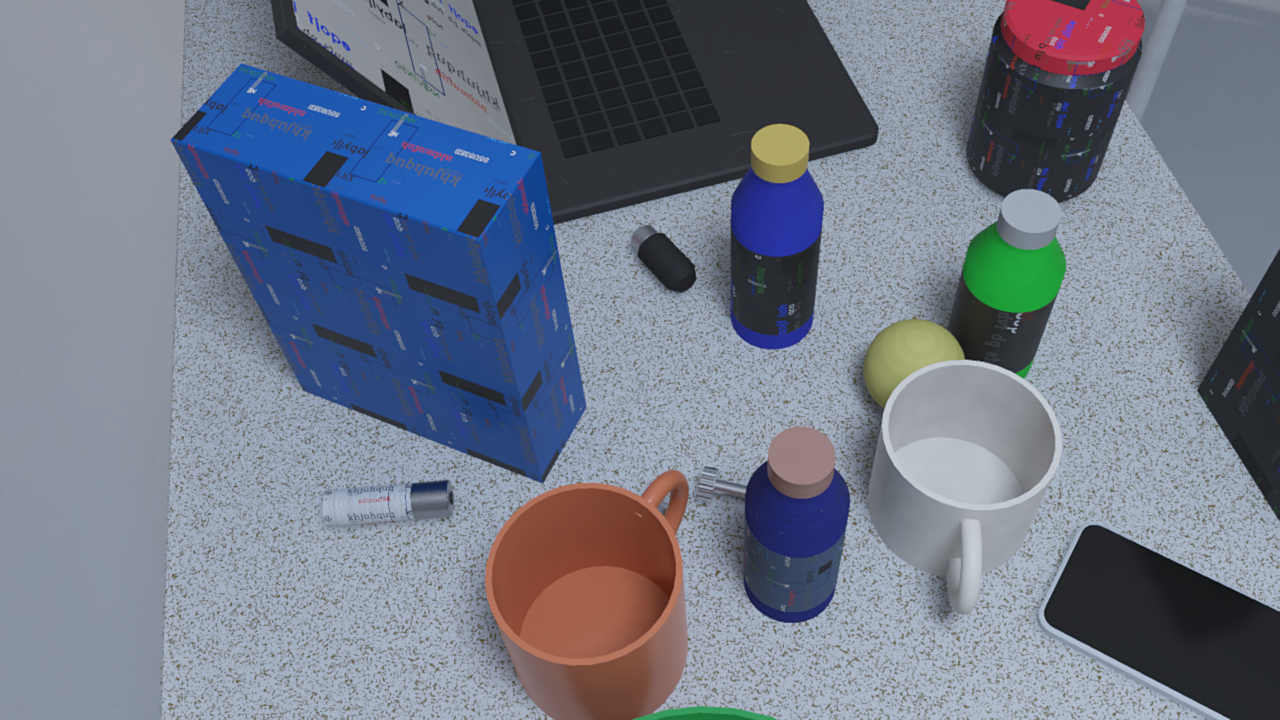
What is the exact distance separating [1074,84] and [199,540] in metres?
0.565

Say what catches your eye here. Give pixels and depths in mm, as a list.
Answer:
- mug [963,459]: 668 mm

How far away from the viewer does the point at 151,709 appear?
1327mm

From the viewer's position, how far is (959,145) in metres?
0.812

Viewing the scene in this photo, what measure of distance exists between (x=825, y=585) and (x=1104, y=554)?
0.507 ft

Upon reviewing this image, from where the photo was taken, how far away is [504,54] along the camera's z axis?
0.876 m

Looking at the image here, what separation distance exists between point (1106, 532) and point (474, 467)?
35.0 cm

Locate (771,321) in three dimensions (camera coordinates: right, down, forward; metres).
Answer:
(0.077, -0.023, 0.701)

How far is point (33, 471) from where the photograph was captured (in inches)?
59.73

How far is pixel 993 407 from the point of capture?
0.639 metres

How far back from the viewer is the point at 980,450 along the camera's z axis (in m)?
0.671

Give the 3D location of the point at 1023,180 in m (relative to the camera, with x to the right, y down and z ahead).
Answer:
(0.244, -0.114, 0.756)

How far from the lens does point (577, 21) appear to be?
89.1cm

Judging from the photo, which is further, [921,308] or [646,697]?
[921,308]

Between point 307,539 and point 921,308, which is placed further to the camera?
point 921,308

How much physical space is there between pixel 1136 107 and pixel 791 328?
1.135 metres

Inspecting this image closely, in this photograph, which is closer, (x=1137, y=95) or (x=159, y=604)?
(x=159, y=604)

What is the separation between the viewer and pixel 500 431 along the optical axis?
0.649 metres
